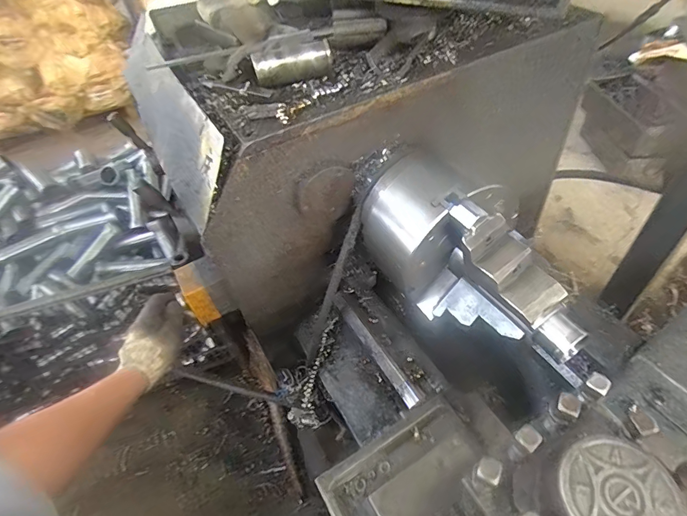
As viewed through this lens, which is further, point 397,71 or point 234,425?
point 234,425

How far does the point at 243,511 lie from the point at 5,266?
1006 mm

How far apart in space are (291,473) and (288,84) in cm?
118.1

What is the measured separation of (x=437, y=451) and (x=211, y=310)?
0.403 m

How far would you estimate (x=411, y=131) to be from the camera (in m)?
0.622

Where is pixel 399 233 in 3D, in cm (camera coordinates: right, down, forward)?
(7.5, -3.2, 51.8)

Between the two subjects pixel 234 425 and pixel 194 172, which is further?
pixel 234 425

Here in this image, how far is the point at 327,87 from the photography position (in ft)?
1.837

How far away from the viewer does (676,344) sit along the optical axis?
19.14 inches

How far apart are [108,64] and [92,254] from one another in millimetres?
1670

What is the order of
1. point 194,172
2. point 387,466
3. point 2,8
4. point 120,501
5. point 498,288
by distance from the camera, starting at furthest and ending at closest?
1. point 2,8
2. point 120,501
3. point 194,172
4. point 387,466
5. point 498,288

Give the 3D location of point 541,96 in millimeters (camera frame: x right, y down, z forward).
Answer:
(377, -306, 728)

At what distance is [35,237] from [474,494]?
1.419 metres

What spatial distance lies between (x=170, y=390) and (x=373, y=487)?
1.217 m

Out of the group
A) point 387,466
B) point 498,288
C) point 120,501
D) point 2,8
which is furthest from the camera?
point 2,8

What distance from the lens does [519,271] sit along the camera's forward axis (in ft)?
1.501

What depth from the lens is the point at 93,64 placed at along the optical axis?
2341mm

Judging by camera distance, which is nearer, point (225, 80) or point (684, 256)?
point (225, 80)

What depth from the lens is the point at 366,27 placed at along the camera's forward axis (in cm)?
64.8

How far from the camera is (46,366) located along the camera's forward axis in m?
1.245

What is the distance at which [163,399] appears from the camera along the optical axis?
1503 millimetres

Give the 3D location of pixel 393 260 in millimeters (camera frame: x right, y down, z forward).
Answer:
(69, 3, 535)

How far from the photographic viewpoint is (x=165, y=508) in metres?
1.286
